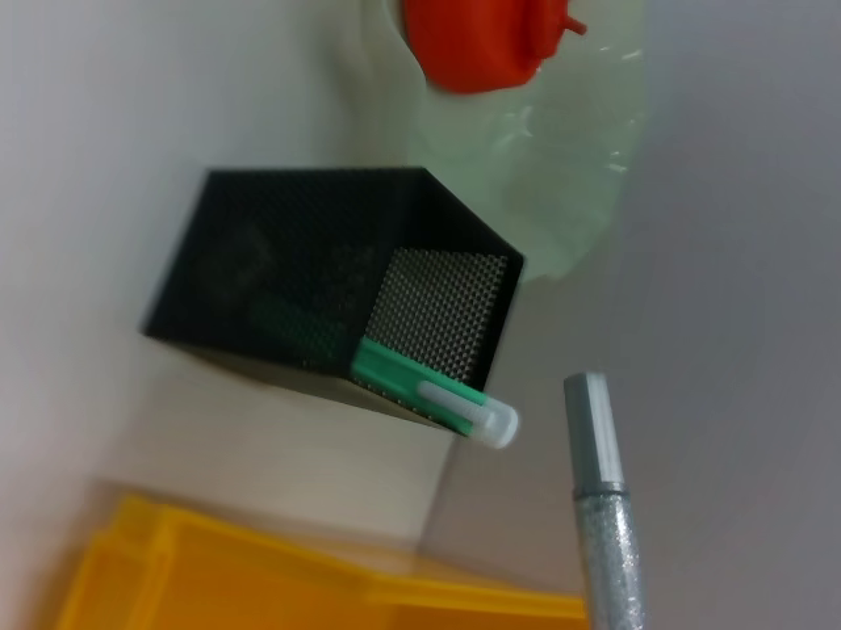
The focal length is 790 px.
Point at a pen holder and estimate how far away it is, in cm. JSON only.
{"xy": [302, 263], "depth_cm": 26.1}
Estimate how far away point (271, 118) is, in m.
0.336
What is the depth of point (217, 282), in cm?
28.4
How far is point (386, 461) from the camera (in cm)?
42.4
